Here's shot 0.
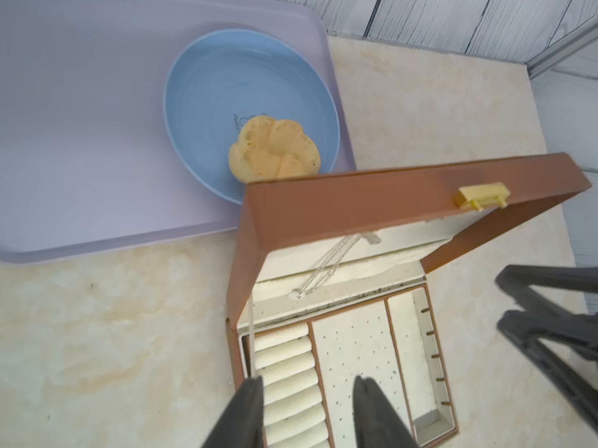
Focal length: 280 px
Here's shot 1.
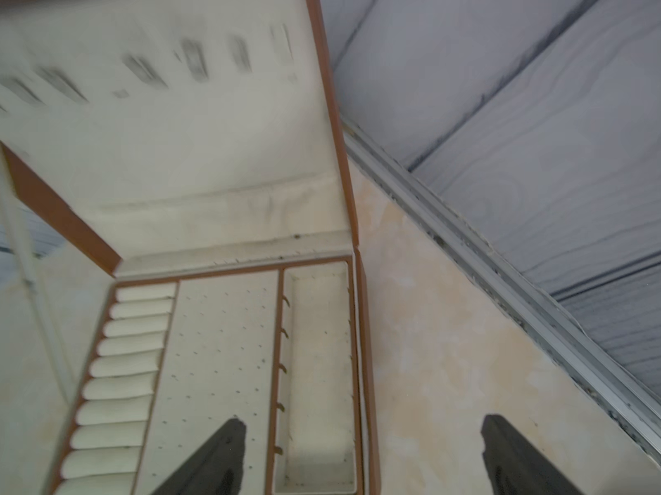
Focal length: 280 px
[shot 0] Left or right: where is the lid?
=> right
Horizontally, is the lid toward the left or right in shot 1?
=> left
